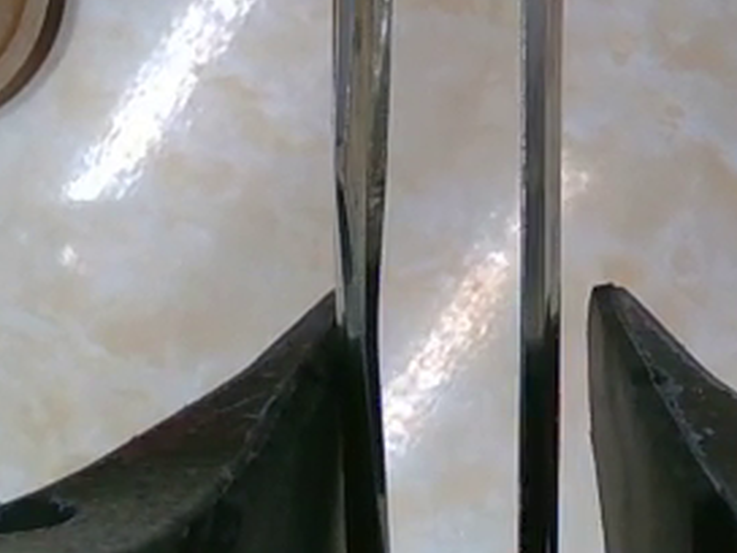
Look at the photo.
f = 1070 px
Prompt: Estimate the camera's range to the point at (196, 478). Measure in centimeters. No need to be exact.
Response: 9 cm or so.

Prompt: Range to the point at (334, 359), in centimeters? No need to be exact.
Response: Roughly 12 cm from the viewpoint.

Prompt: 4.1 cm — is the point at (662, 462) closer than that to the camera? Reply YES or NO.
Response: NO

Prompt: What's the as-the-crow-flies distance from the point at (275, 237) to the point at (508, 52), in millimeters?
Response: I'd say 107 mm.

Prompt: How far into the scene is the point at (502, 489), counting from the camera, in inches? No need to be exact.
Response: I'd say 15 in.

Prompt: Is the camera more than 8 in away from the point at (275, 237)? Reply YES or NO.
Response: YES

